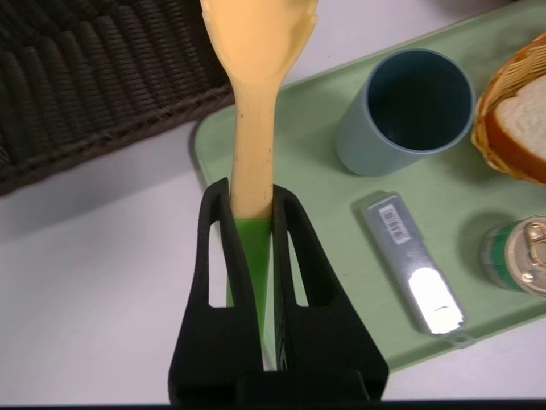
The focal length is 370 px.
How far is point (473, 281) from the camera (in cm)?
31.9
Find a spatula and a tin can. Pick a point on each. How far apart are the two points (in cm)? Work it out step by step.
Spatula: pixel (260, 29), depth ≈ 10.0 cm
Tin can: pixel (533, 248), depth ≈ 28.7 cm
Gap in the image plane ≈ 24.9 cm
Depth gap = 28.7 - 10.0 = 18.7 cm
Straight-line distance = √(gap in the image plane² + depth gap²) = √(24.9² + 18.7²) = 31.1 cm
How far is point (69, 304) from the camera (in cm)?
34.0
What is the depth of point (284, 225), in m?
0.087
